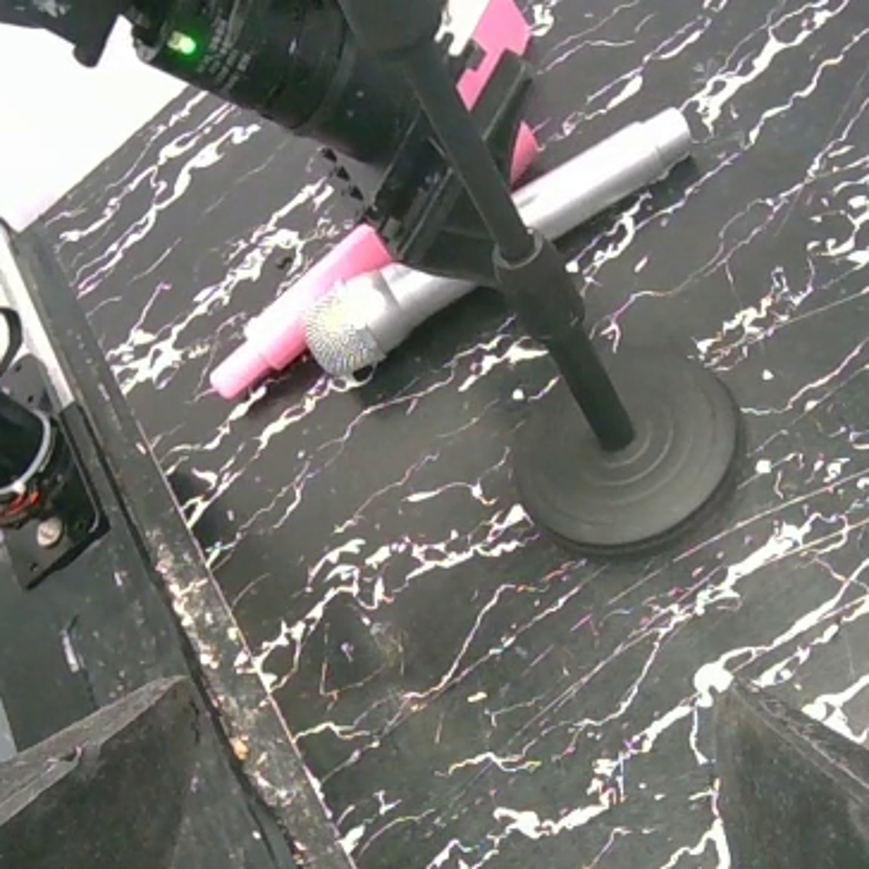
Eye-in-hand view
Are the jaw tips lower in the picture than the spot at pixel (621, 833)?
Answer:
No.
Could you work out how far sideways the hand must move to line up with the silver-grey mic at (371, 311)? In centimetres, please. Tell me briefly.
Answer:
Approximately 4.7 cm to the left.
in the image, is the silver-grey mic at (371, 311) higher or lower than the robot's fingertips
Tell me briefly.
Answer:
The silver-grey mic at (371, 311) is higher in the image.
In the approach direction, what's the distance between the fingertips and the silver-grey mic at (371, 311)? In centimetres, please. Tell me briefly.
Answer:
About 35.2 cm.
